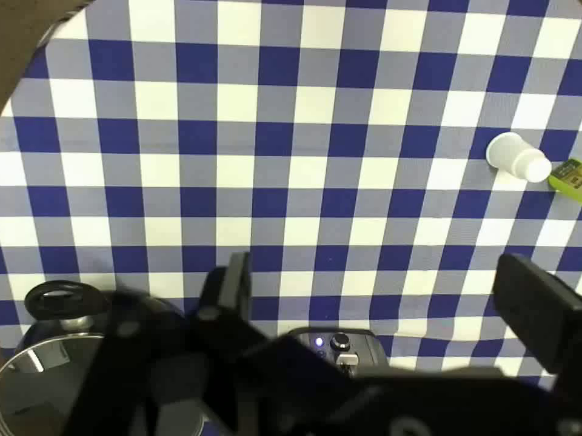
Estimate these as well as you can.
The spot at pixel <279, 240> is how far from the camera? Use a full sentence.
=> From the viewpoint of this photo, the spot at pixel <279, 240> is 0.58 m away.
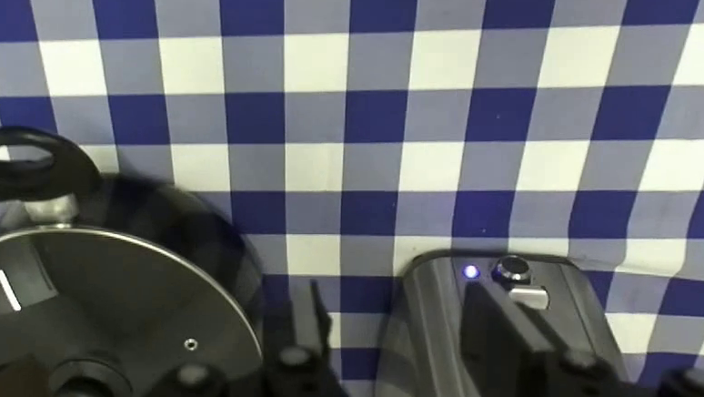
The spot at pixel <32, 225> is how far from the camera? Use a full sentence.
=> From the viewpoint of this photo, the spot at pixel <32, 225> is 0.42 m away.
